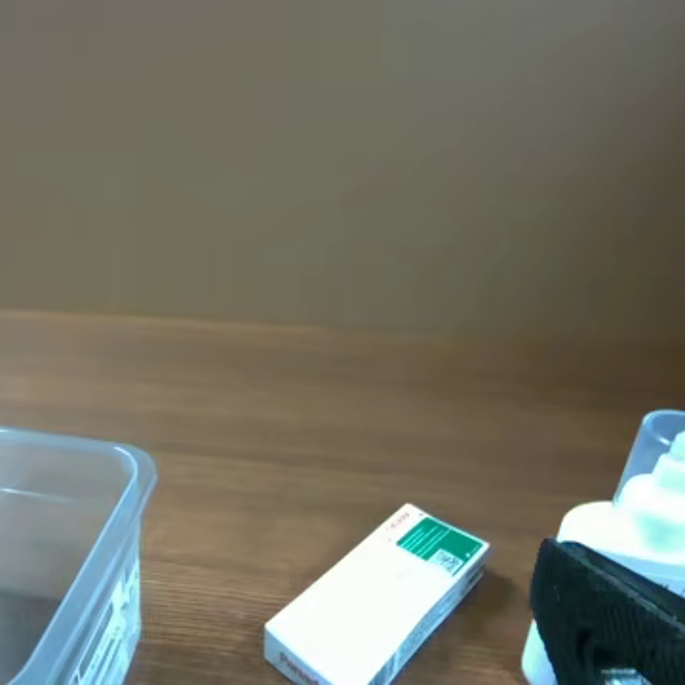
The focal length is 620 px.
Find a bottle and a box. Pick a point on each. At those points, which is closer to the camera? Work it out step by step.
Bottle: at (649, 529), depth ≈ 22.3 cm
Box: at (345, 636), depth ≈ 27.2 cm
Depths: 22.3 < 27.2
Answer: bottle
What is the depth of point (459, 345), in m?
0.60
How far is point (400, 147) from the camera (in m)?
0.55
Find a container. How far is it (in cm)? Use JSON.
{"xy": [23, 497], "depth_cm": 30.7}
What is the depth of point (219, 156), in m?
0.57
